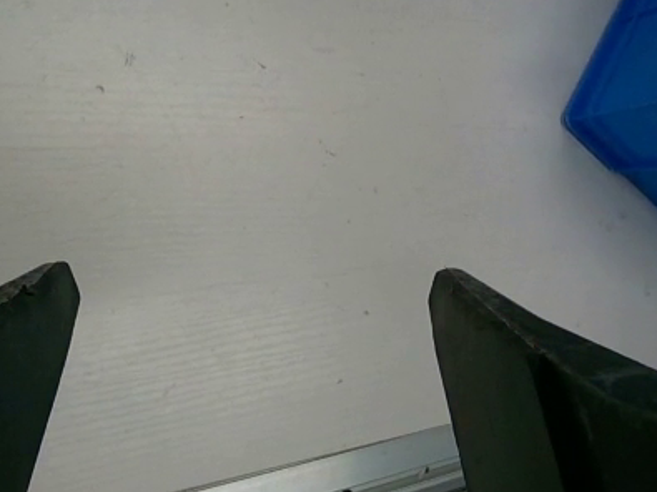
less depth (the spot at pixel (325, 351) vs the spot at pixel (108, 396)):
The spot at pixel (108, 396)
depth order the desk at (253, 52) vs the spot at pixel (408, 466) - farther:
The spot at pixel (408, 466)
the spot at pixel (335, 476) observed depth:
34.9 cm
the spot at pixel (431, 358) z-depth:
37.2 cm
